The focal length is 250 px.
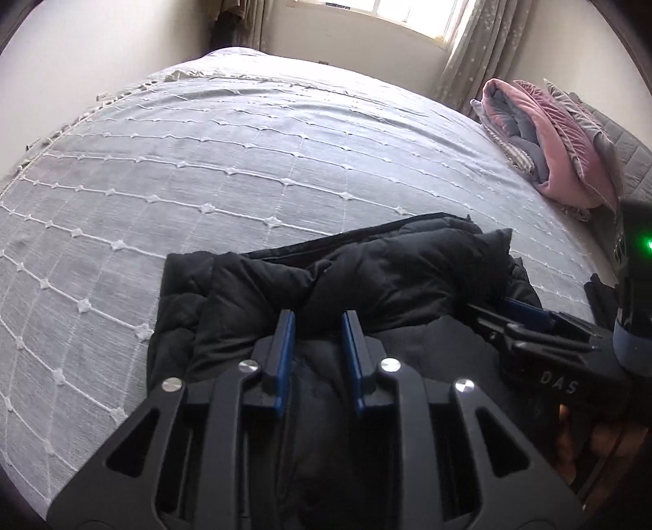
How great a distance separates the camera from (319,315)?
0.137 meters

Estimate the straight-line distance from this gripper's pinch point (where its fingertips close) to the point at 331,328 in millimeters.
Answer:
9

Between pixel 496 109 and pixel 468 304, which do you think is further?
pixel 496 109

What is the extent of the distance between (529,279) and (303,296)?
1.020 feet

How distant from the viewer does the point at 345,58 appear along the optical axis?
143.3 cm

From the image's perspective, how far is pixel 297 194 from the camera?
0.268 meters

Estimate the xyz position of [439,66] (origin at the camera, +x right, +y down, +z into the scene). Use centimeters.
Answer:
(96.6, -158.1, 141.2)

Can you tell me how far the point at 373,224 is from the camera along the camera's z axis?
0.258 m

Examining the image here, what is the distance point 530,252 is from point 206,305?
429 millimetres

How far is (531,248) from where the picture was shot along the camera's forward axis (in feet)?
1.006

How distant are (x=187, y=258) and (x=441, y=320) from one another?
6.15 inches

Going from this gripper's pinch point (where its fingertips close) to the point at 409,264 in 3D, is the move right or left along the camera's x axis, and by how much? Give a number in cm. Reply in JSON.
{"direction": "right", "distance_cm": 5.6}

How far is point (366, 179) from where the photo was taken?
315 millimetres

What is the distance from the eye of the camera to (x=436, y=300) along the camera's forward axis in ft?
0.454

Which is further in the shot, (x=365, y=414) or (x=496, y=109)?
(x=496, y=109)

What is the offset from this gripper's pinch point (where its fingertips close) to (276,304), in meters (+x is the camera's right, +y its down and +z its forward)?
(-0.023, -0.011, 0.004)

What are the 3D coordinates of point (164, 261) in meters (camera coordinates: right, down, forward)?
(-0.132, 0.000, 0.185)

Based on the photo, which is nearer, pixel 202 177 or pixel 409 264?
pixel 409 264

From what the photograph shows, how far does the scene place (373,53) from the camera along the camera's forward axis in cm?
139.2

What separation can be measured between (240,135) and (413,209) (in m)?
0.276

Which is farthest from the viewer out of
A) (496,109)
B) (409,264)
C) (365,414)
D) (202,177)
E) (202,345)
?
(496,109)

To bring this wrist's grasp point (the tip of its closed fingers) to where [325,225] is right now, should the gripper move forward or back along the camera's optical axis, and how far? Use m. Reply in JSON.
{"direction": "forward", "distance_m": 0.112}

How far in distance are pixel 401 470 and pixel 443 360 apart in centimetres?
8.3

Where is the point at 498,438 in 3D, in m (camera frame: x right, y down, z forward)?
(0.050, 0.050, 0.044)

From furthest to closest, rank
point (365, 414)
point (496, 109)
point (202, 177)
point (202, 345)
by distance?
point (496, 109), point (202, 177), point (202, 345), point (365, 414)

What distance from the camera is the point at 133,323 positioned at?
5.82 inches

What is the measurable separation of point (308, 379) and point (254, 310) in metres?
0.045
